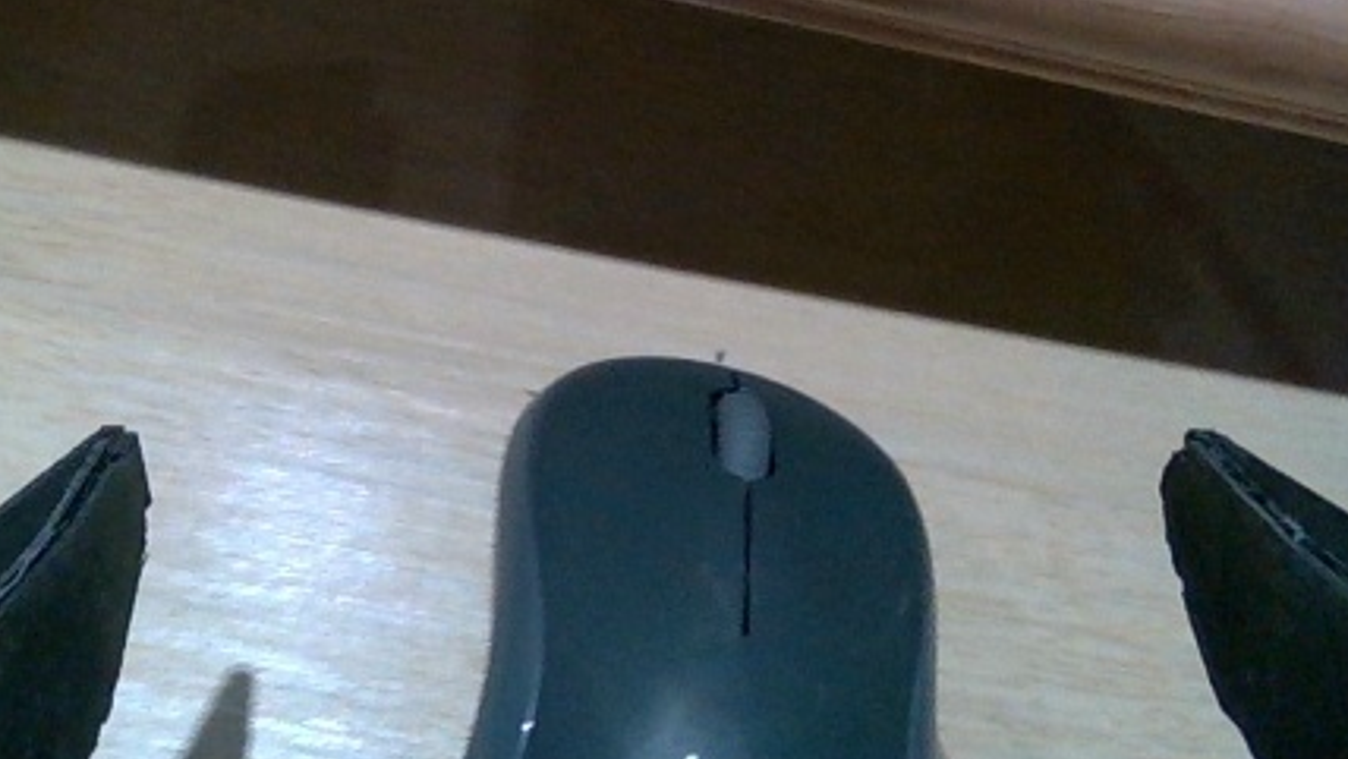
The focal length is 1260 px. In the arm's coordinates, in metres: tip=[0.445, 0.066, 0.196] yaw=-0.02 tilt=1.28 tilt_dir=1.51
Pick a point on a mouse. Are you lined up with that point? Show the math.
Mouse: at (681, 684)
Spot straight below the gripper: (567, 663)
Error right in the picture: about 0.012 m
Error up in the picture: about -0.002 m
Picture right, in the arm's axes = (cos(yaw), sin(yaw)) = (cos(-0.02), sin(-0.02)) = (1.000, -0.020)
Picture up, in the arm's axes = (-sin(yaw), cos(yaw)) = (0.020, 1.000)
Move = error right * picture right + error up * picture up = 0.012 * (1.000, -0.020) + (-0.002) * (0.020, 1.000) = (0.012, -0.002) m
Goal = tip + move = (0.445, 0.066) + (0.012, -0.002) = (0.457, 0.064) m
Length of the move = sqrt(0.012^2 + (-0.002)^2) = 0.012 m
Lined up (within 0.02 m)? 0.012 < 0.02, so yes
